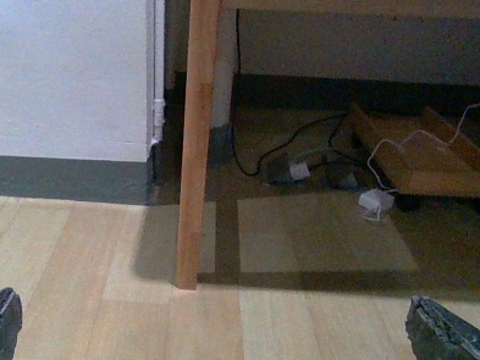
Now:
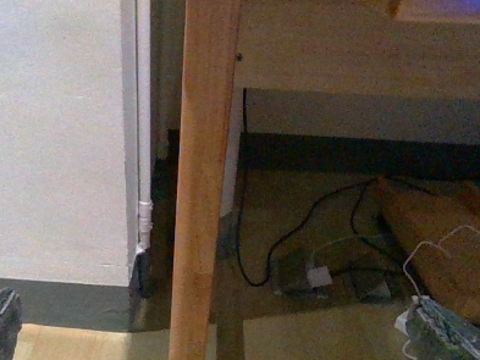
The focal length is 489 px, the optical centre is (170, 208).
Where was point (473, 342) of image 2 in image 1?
on the gripper
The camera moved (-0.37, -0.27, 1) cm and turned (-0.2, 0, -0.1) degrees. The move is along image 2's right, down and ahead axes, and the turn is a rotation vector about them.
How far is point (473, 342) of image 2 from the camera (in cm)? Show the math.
Same point in image 1: it moves with the camera, so can't triangulate
Estimated depth ≈ 8.3 cm
